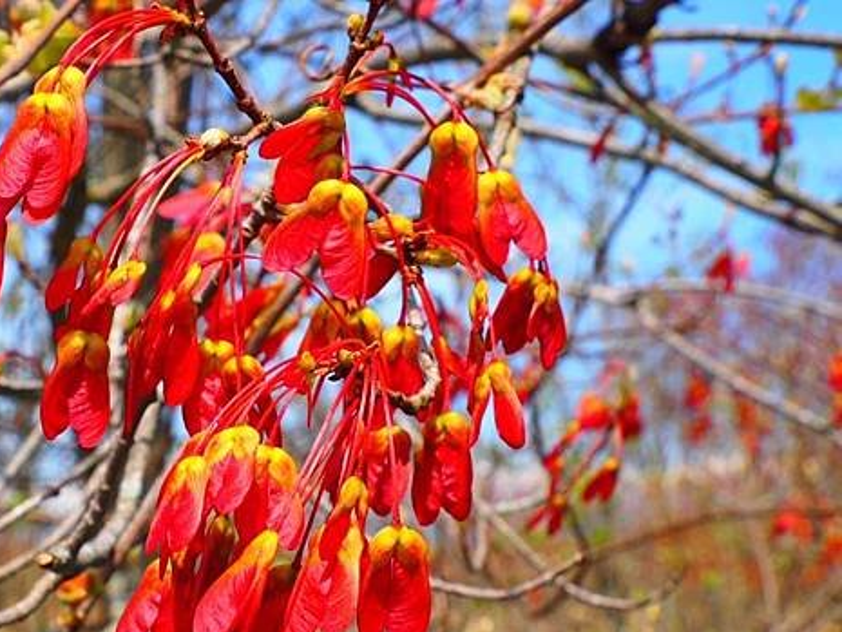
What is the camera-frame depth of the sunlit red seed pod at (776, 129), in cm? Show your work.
Opposite edges: (769, 102), (776, 155)
Physical size across the line of sight ≈ 6.2 cm
Apparent size = sqrt((776 - 769)^2 + (155 - 102)^2) = 53 px
Focal length ≈ 1690 px
Depth = focal length * physical size / apparent size = 1690 * 6.2 / 53 = 197.7 cm
